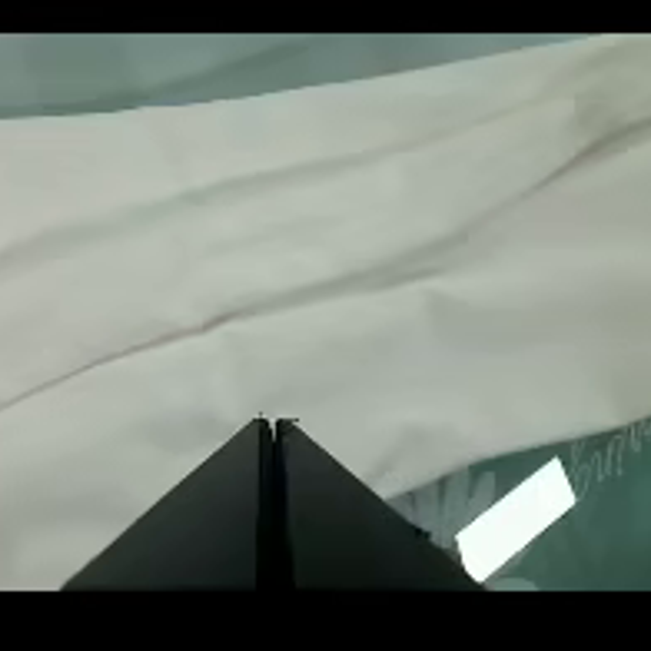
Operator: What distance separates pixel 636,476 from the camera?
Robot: 0.446 metres.
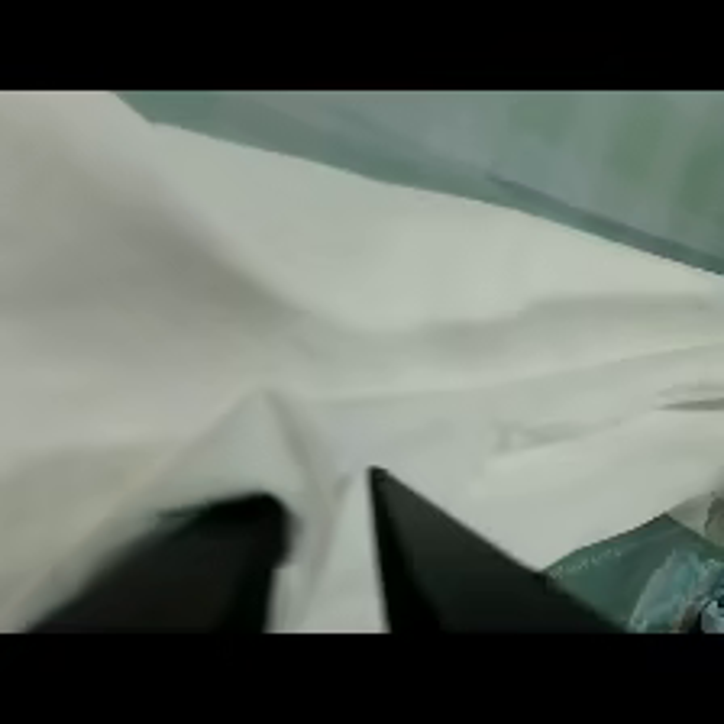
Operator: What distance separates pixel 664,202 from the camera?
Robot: 0.376 metres.
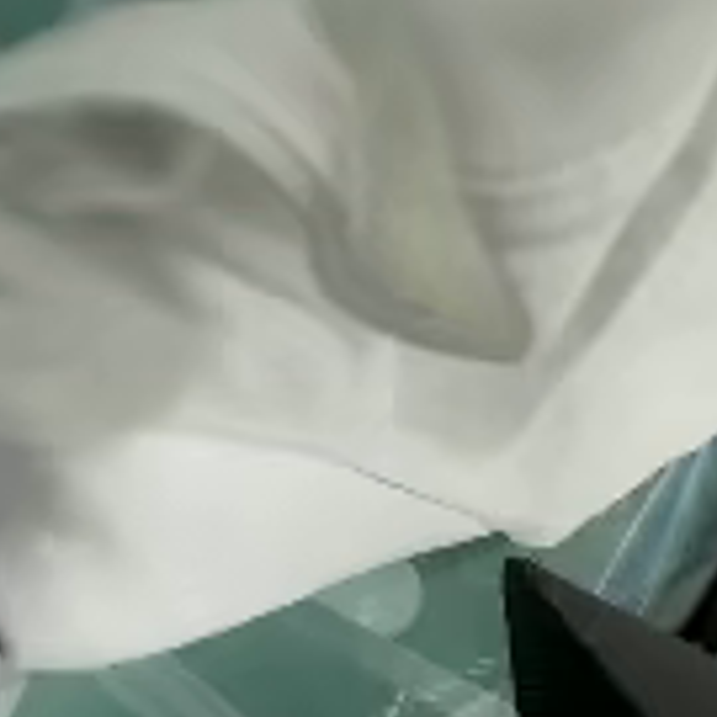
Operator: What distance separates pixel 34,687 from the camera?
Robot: 0.200 metres.
